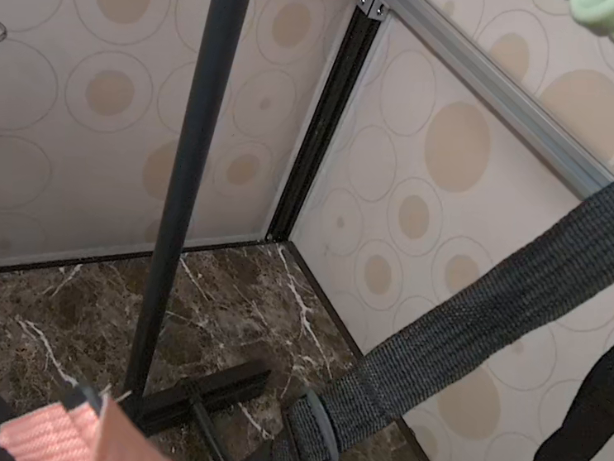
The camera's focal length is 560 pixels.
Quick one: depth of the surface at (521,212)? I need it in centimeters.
About 65.7 cm.

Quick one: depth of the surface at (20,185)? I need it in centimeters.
About 72.7 cm.

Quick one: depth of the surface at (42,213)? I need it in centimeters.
About 77.0 cm.

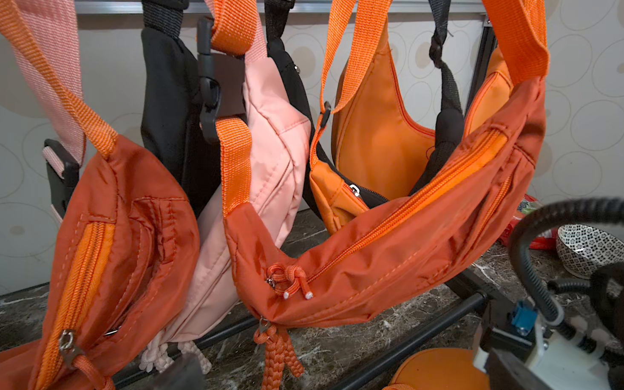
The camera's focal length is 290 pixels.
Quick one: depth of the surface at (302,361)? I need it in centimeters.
About 40.7 cm.

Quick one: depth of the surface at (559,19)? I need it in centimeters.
About 61.5 cm.

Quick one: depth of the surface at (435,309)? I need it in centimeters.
About 45.8 cm.

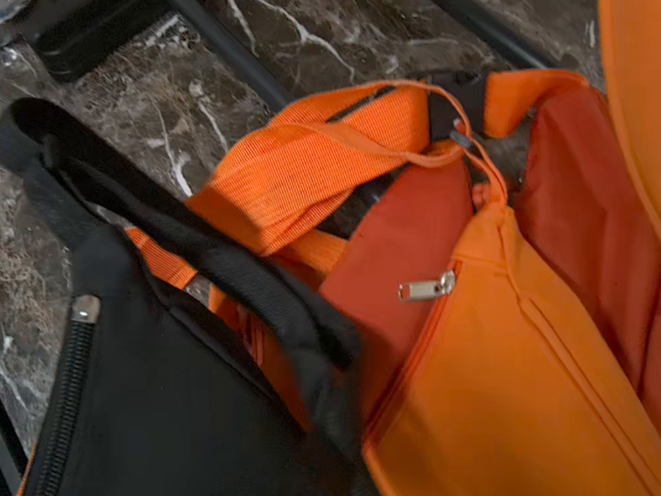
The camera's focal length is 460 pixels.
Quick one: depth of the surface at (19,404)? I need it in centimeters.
About 30.8 cm.

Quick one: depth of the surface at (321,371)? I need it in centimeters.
About 21.2 cm.

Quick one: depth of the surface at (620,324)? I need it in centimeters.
About 23.5 cm.

